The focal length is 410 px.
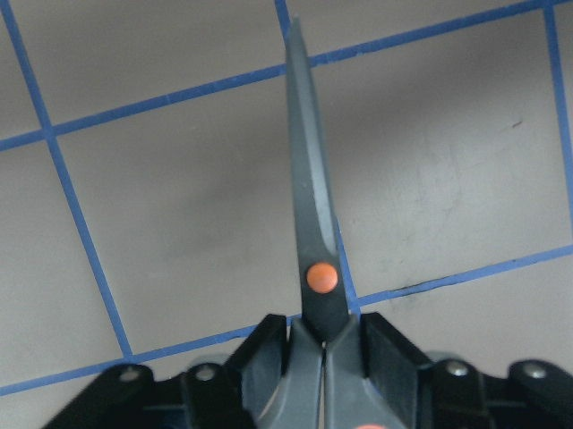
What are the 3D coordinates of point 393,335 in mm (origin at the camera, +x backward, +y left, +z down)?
(-119, -30, 35)

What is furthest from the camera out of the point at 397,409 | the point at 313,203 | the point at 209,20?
the point at 209,20

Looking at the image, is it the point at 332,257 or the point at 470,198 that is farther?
the point at 470,198

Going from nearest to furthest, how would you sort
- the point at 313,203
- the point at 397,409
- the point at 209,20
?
the point at 397,409, the point at 313,203, the point at 209,20

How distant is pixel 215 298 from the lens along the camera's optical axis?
0.41 m

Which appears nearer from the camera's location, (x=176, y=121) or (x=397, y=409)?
(x=397, y=409)

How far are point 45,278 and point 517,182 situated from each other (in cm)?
47.6

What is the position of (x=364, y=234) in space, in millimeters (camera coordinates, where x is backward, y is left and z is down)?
(-407, -73, 21)

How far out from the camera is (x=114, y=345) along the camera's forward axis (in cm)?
41.7

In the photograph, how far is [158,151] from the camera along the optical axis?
0.39 metres

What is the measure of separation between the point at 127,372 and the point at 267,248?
30.5 centimetres

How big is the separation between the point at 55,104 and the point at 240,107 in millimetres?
174

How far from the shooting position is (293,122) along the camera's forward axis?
13.6 cm

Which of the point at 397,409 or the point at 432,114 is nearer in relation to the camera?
the point at 397,409

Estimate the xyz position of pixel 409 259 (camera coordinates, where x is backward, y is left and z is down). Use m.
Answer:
(-0.413, -0.119, 0.046)

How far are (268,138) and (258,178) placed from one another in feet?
0.13

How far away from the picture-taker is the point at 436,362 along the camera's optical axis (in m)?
0.10

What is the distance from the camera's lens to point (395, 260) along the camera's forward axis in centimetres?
41.2

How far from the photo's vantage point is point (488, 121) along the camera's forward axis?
15.67 inches

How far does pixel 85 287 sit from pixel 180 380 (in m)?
0.36

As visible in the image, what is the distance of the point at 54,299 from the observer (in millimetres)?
412

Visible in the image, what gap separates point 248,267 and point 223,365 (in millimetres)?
304

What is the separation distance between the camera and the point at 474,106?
0.40m
